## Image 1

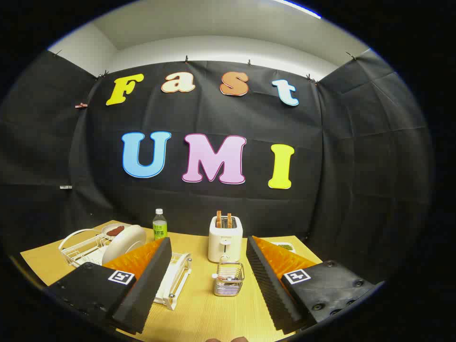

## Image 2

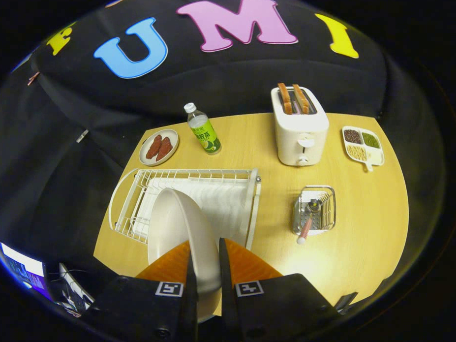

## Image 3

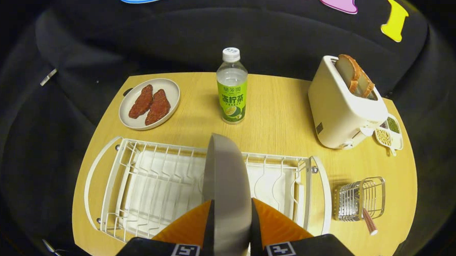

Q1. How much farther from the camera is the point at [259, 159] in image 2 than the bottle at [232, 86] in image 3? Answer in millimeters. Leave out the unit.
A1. 187

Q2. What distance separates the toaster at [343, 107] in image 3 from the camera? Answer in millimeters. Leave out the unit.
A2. 257

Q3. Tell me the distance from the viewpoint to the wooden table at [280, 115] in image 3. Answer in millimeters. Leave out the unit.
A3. 428

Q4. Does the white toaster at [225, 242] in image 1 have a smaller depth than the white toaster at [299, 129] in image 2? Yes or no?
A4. No.

